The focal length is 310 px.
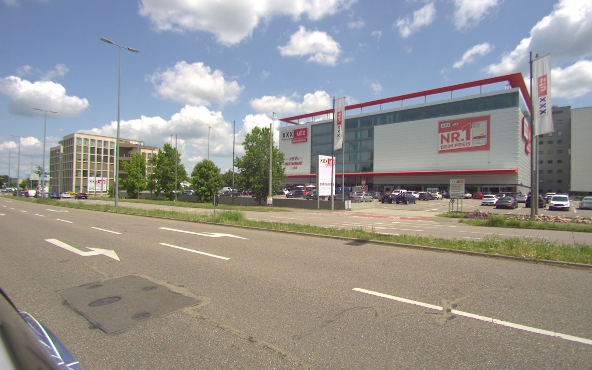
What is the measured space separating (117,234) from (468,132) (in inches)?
3267

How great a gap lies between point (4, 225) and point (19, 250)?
30.5 feet

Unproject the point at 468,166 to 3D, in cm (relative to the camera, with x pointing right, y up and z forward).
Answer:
(4347, 411, 7553)

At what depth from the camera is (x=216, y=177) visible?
4858cm

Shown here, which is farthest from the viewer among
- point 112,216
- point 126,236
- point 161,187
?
point 161,187

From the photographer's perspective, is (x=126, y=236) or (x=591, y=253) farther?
(x=126, y=236)

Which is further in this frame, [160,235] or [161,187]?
[161,187]

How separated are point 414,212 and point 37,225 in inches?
1104

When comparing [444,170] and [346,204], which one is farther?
[444,170]

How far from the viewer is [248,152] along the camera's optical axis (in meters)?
38.4

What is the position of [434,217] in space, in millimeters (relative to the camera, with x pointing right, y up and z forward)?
(10812, -2493, 23223)

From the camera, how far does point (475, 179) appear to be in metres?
74.3

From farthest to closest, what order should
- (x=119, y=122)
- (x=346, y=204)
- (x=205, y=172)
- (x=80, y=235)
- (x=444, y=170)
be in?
(x=444, y=170), (x=205, y=172), (x=346, y=204), (x=119, y=122), (x=80, y=235)

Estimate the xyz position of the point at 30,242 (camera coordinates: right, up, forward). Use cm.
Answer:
(-825, -179, 973)

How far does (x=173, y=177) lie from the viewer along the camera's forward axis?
5654 centimetres

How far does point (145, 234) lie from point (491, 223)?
1807cm

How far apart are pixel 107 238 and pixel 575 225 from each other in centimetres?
2108

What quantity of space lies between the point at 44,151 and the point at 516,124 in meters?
89.0

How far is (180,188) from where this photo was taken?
193 ft

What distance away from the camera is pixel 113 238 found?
383 inches

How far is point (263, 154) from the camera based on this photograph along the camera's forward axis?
1557 inches

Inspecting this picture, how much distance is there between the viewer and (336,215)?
25.9 meters

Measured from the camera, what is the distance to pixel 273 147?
130 feet
